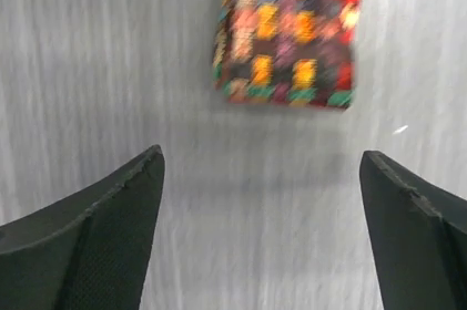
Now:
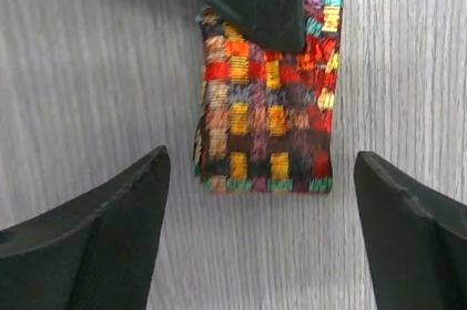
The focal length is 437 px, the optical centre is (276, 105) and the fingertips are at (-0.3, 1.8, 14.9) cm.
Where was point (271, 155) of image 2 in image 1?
[295, 63]
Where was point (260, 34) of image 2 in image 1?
out of view
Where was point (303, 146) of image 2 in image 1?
[327, 56]
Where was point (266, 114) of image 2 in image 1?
[295, 19]
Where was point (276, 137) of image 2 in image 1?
[302, 44]
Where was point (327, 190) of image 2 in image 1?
[346, 106]
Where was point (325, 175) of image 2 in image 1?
[347, 88]
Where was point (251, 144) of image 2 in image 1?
[276, 48]
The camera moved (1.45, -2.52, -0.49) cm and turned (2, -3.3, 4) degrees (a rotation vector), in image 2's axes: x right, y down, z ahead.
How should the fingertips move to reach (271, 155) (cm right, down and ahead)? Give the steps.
In image 1: (295, 63)
Lens distortion: small
Corrected for the turn = (295, 63) rotated by (-2, 3.3, -4) degrees = (318, 76)
Disparity in y = 76 − 155 = -79 px
Pixels from centre = 76 − 105 = -29 px
Depth = (focal length × move down − pixels from centre × move ahead) / disparity = (437 × (-2.52) − (-29) × (-0.49)) / (-79) = (-1101.24 − 14.21) / (-79) = -1115.45 / (-79) = 14.1 cm
Right of the camera = (x − centre x) × depth / focal length = (271 − 276) × 14.1 / 437 = -0.2 cm
Down from the camera = (y − centre y) × depth / focal length = (155 − 105) × 14.1 / 437 = 1.6 cm
From the fingertips = (right, down, depth) − fingertips = (-0.2, 1.6, 14.1) − (-0.3, 1.8, 14.9) = (0.1, -0.2, -0.8) cm
Would closing now pinch that exact spot? yes
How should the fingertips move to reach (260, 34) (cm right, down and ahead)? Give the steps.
In image 1: out of view, so can't triangulate
Depth by eye ≈ 13.2 cm
Right of the camera = (x − centre x) × depth / focal length = (260 − 276) × 13.2 / 437 = -0.5 cm
Down from the camera = (y − centre y) × depth / focal length = (34 − 105) × 13.2 / 437 = -2.1 cm
From the fingertips = (right, down, depth) − fingertips = (-0.5, -2.1, 13.2) − (-0.3, 1.8, 14.9) = (-0.2, -3.9, -1.7) cm
Would closing now pinch that exact spot? no
